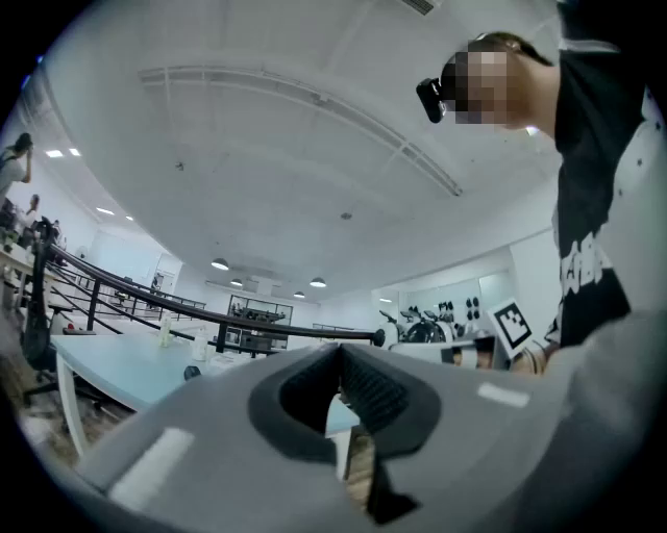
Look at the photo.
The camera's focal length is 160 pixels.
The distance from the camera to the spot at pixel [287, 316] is 261in.
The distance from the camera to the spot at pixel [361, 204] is 130in.
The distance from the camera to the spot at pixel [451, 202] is 102in.
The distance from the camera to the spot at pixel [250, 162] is 95in.
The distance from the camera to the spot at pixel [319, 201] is 131in.
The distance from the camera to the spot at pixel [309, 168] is 100in.
